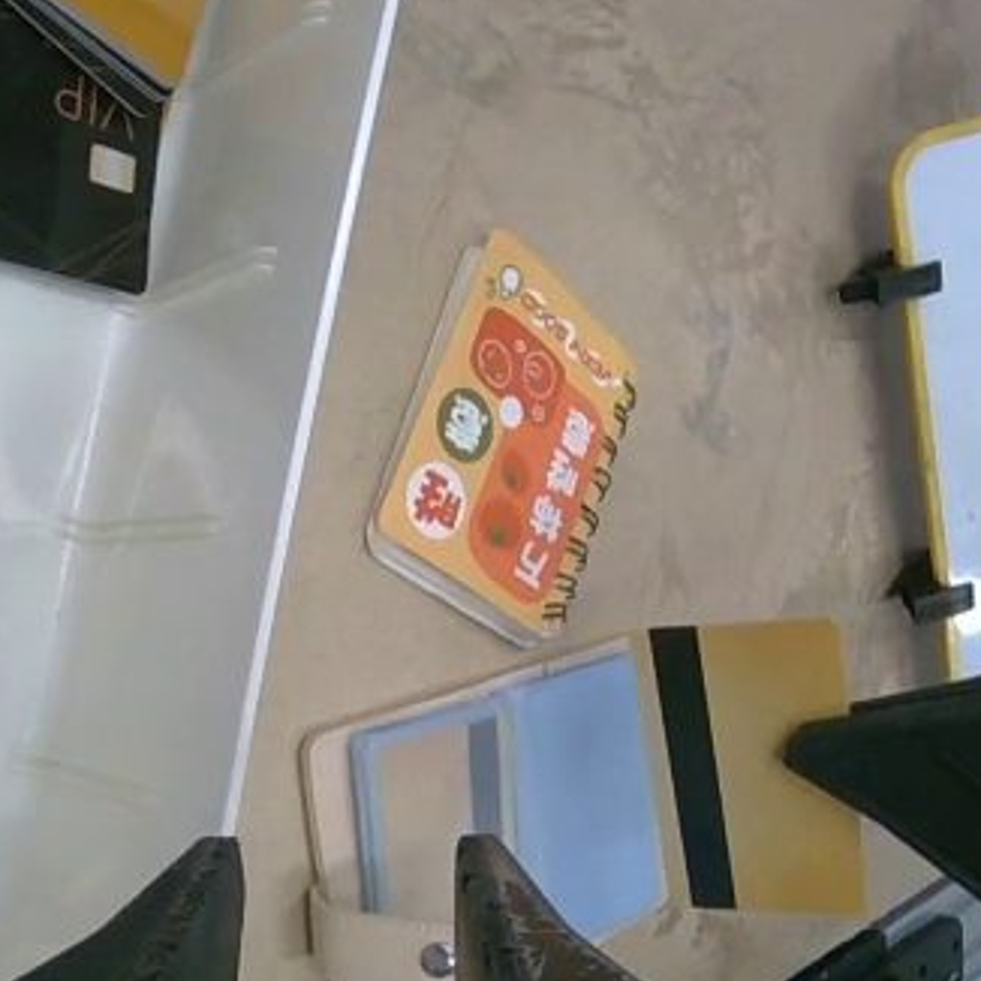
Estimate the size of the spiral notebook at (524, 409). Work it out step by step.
True size ≈ 11.0 cm
Edge pixels: (456, 606), (567, 288)
Apparent size = √((567 − 456)² + (606 − 288)²) = 337 px
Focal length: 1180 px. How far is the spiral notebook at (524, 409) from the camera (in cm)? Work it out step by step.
Distance from the camera = focal length × true size / apparent size = 1180 × 11.0 / 337 = 38.5 cm
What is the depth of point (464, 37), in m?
0.352
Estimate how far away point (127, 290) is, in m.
0.271
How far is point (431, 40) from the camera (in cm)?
34.3
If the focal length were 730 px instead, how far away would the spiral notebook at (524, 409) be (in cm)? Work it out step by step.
Distance from the camera = focal length × true size / apparent size = 730 × 11.0 / 337 = 23.8 cm
